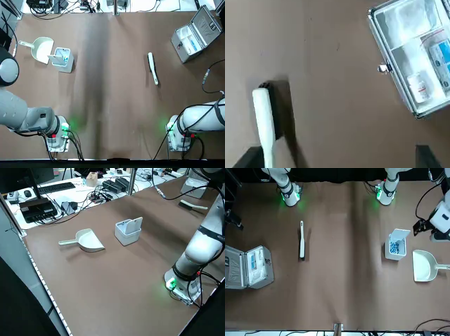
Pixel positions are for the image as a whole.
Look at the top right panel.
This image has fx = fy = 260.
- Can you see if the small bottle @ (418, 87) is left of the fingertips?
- nope
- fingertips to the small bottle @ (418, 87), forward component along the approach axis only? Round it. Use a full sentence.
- The small bottle @ (418, 87) lies ahead of the gripper tips, along the gripper axis, by 0.39 metres.
